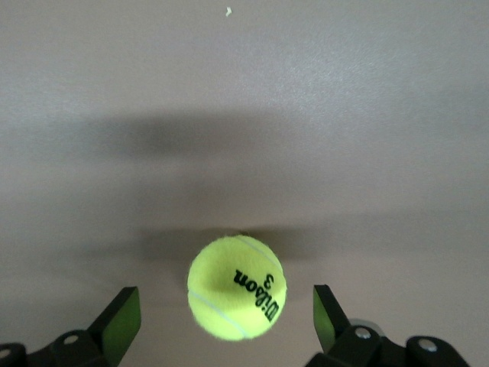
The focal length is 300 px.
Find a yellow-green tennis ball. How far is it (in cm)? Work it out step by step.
Pixel: (237, 284)
Endpoints: (230, 237), (242, 339)
Apparent size = √((242 - 230)² + (339 - 237)²) = 103 px
True size ≈ 6.4 cm
Distance from the camera = focal length × true size / apparent size = 300 × 6.4 / 103 = 18.6 cm
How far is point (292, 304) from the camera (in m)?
0.245
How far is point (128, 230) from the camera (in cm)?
23.2
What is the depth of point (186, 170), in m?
0.220
